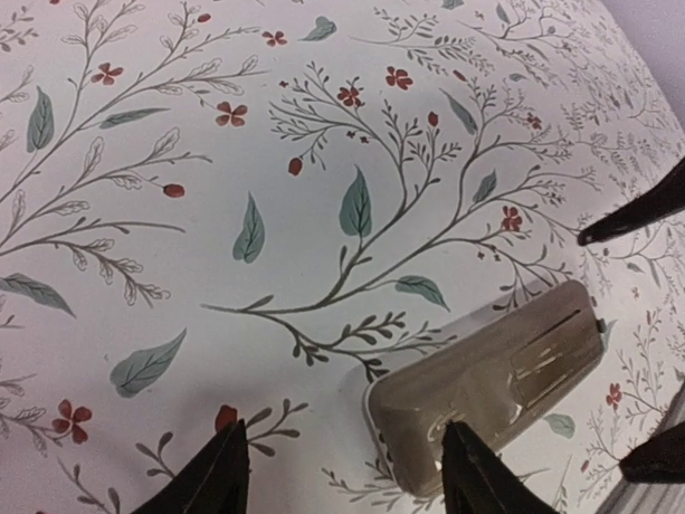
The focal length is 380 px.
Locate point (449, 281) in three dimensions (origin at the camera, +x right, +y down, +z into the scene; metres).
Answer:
(0.047, 0.011, 0.161)

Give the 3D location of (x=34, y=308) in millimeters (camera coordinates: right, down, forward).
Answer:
(-107, 19, 102)

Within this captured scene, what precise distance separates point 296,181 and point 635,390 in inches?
9.83

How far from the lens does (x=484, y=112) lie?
0.204m

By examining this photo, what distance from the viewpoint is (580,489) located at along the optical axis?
0.157 meters

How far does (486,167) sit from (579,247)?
0.081m

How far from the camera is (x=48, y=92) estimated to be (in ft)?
0.397

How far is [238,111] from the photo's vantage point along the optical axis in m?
0.149

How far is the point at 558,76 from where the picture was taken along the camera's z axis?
259 millimetres

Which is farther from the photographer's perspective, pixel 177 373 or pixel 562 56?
pixel 562 56

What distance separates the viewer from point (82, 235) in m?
0.115

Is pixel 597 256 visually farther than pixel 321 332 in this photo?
Yes

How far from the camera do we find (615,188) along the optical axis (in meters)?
0.242

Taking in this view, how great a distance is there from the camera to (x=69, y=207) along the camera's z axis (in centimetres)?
11.5

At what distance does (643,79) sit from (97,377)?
0.639 m

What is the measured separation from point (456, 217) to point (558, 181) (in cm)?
9.7

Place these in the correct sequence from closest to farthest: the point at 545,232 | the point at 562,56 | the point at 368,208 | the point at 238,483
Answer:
the point at 238,483
the point at 368,208
the point at 545,232
the point at 562,56

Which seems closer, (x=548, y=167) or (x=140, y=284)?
(x=140, y=284)

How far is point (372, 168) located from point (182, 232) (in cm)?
8.5

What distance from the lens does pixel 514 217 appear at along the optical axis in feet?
0.616

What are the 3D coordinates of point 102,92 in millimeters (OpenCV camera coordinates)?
(-103, -70, 130)

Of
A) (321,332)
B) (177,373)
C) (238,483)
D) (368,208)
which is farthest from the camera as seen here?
(368,208)

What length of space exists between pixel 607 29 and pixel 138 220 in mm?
609
